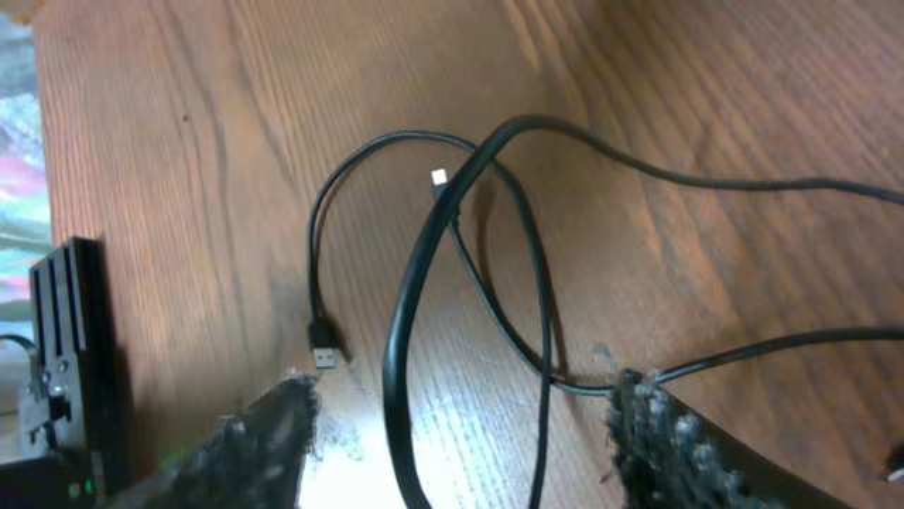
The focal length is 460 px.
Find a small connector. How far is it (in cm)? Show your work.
Pixel: (321, 338)
Opposite edges: (317, 318), (327, 368)
Size in the image = sqrt((327 - 317)**2 + (368 - 318)**2) = 51 px
Actual size ~ 3.2 cm
Depth = focal length * actual size / size in the image = 460 * 3.2 / 51 = 28.9 cm
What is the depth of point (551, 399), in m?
0.24
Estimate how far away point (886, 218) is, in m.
0.20
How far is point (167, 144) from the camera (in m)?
0.40
